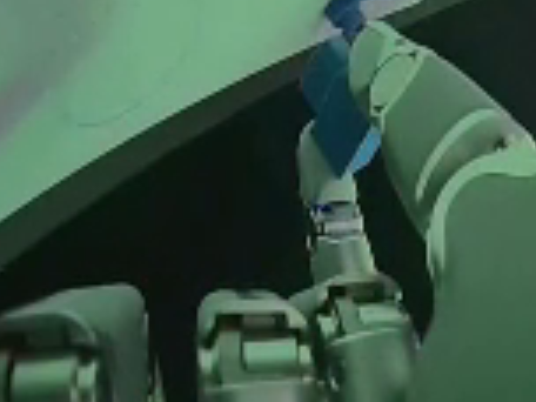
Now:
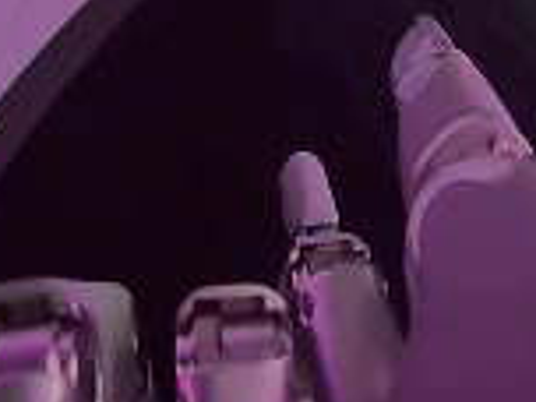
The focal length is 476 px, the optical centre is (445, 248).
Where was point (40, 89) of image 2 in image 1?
[148, 149]
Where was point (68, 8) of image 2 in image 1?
[210, 91]
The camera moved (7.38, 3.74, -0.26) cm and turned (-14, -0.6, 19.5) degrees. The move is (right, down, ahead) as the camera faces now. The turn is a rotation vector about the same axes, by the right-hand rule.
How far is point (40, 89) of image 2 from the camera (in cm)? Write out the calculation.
Same point in image 1: (148, 149)
Lens distortion: too large to triangulate
Depth by eye ≈ 22.5 cm
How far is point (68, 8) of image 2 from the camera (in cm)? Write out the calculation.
Same point in image 1: (210, 91)
Lens distortion: too large to triangulate
Depth by eye ≈ 20.8 cm
